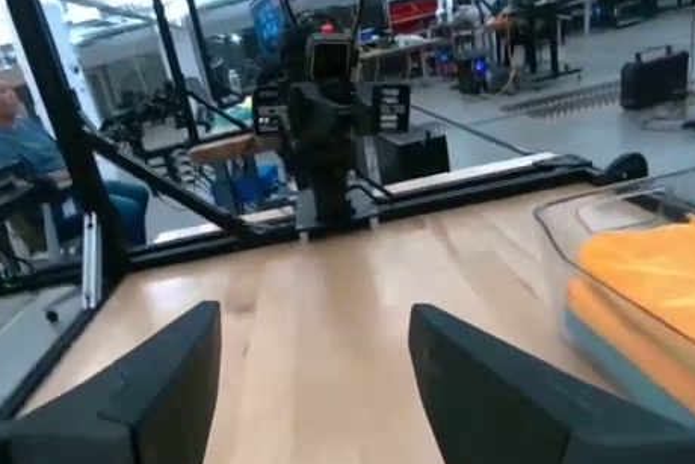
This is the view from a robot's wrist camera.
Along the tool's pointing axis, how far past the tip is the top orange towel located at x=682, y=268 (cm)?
18.3 centimeters.
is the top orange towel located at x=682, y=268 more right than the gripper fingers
Yes.
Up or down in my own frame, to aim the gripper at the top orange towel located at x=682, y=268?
Down.
